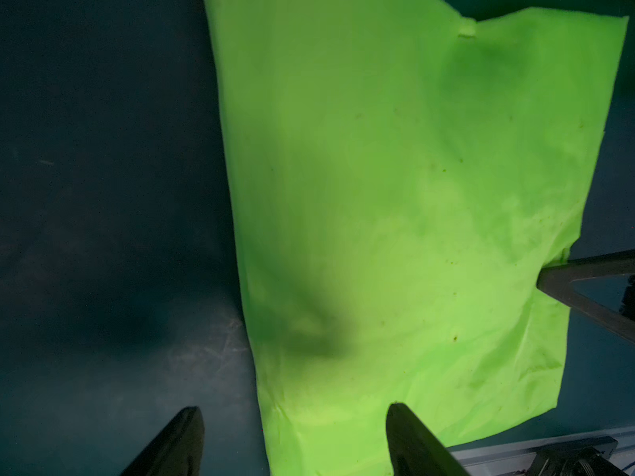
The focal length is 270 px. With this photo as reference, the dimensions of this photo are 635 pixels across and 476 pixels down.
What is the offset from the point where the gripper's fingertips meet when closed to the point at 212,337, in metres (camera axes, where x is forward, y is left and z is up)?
(0.030, 0.044, 0.007)

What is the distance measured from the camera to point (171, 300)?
11.2 centimetres

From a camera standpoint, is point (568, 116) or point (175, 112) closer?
point (175, 112)

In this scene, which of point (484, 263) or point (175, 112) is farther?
point (484, 263)

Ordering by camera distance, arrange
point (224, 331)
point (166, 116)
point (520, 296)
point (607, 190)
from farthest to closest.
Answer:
point (607, 190) → point (520, 296) → point (224, 331) → point (166, 116)

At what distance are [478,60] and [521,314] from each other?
0.484 ft

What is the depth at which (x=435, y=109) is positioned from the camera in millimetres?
115

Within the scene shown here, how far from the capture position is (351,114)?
0.10 meters

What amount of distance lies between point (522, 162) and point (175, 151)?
6.26 inches

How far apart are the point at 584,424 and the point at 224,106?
51.1cm

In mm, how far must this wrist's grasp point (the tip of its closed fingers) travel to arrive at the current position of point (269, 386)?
49

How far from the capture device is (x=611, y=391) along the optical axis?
351 mm

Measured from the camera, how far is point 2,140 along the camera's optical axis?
7.9 cm

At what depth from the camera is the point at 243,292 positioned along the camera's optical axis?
12.3 cm

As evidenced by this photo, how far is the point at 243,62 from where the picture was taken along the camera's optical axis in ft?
0.31

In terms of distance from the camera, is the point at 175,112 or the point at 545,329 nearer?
the point at 175,112

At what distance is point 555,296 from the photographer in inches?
7.11

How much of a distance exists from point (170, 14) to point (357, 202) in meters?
0.09

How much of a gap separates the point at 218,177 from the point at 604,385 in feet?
1.57

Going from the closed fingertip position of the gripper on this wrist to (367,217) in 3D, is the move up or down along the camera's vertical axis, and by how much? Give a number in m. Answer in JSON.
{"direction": "up", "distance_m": 0.060}

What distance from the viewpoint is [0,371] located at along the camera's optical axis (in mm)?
93

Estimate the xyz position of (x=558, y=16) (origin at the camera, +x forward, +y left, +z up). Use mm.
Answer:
(131, -109, 94)

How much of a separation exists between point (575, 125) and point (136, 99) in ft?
0.67

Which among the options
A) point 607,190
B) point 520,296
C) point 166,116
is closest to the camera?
point 166,116

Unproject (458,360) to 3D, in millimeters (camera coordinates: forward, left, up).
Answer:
(163, -83, -68)

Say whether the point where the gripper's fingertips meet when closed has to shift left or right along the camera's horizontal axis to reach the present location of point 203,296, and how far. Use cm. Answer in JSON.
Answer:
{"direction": "left", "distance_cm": 4.5}

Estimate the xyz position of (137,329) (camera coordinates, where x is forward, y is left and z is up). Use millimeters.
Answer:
(109, 78, -37)
